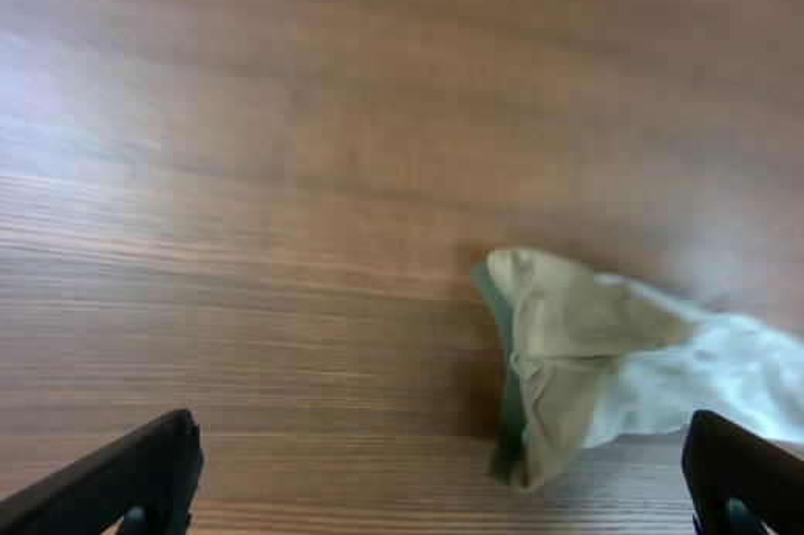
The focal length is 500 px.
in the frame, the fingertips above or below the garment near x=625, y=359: below
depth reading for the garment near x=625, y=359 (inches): 12.3
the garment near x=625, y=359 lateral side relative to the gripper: right
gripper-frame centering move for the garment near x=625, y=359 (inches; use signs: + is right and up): 4.4, -4.8
